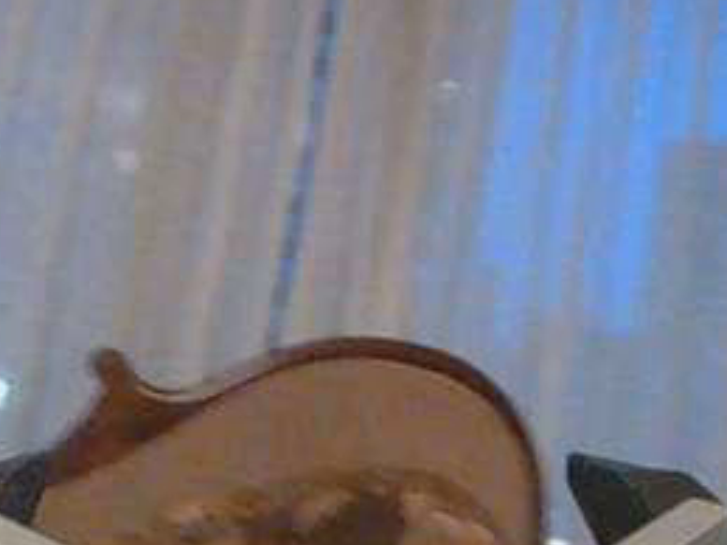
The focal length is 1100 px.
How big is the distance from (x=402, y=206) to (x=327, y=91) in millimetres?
344

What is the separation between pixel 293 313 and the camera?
8.738 feet

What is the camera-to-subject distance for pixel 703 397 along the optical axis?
108.29 inches

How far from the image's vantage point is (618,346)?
108.30 inches

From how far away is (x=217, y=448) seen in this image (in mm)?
1935

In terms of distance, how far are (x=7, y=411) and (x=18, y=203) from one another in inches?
19.69

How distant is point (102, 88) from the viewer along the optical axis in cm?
264.6

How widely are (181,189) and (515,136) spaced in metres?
0.846

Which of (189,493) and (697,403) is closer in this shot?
(189,493)

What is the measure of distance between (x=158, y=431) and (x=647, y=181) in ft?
4.796

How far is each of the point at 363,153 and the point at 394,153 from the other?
0.077 meters

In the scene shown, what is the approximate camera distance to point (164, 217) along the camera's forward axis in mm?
2639

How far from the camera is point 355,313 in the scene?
268.9cm

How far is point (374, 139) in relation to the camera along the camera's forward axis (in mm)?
2742

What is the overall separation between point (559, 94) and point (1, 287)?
4.826ft

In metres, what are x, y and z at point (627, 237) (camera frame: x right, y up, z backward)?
(0.646, 0.091, -2.793)

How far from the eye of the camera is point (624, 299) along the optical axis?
277.0 cm

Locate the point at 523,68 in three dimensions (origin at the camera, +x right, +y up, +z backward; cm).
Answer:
(40.1, 52.0, -281.9)

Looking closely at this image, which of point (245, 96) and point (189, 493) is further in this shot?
point (245, 96)

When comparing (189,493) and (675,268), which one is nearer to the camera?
(189,493)

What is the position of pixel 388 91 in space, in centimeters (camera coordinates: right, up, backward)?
(5.9, 45.7, -276.0)
